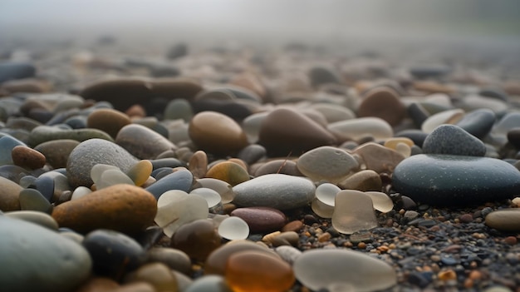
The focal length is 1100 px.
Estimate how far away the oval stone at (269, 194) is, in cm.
53.3
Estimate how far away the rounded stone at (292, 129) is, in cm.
62.2
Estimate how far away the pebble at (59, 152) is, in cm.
57.5
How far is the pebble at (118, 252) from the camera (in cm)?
46.4
